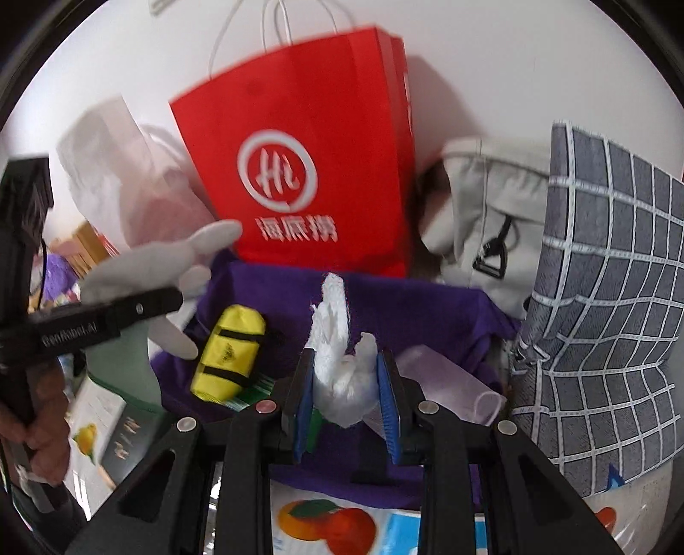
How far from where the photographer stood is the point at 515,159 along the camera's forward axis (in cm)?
15.9

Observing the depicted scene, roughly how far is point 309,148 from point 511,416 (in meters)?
0.282

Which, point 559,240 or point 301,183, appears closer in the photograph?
point 559,240

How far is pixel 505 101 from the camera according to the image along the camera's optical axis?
0.200 meters

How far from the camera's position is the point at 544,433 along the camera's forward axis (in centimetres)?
14.1

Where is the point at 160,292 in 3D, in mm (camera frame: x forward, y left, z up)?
(140, 122, -2)

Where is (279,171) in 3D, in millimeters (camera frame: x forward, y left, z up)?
(222, 63, 110)

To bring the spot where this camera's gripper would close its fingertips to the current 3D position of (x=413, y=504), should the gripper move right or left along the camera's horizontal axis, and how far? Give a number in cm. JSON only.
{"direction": "right", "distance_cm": 4.3}

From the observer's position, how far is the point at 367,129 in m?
0.176

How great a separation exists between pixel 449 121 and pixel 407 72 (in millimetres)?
76

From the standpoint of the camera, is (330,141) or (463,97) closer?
(330,141)

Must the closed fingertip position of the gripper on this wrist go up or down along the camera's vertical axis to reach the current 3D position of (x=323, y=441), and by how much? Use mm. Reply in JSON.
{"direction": "down", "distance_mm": 94}

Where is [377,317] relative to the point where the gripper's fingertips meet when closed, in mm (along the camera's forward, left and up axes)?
(150, -31, 7)

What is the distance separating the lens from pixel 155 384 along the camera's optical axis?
0.134m

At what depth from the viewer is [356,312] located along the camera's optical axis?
28.8cm

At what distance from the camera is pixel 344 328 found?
0.129 m

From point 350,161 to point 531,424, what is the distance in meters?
0.258

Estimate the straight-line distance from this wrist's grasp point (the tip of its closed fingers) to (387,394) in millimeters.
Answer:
44

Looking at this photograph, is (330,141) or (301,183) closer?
(330,141)

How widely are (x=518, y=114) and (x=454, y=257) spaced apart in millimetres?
196

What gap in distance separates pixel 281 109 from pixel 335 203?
101 mm

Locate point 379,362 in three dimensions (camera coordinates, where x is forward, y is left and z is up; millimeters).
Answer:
(113, -14, -32)

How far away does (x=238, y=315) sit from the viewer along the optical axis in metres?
0.275

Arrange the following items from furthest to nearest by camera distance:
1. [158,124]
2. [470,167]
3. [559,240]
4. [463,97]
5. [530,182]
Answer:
[158,124], [463,97], [470,167], [530,182], [559,240]

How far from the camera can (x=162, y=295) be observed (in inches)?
5.59

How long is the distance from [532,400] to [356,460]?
0.501 ft

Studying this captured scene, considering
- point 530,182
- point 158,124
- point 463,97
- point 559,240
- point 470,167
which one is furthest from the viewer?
point 158,124
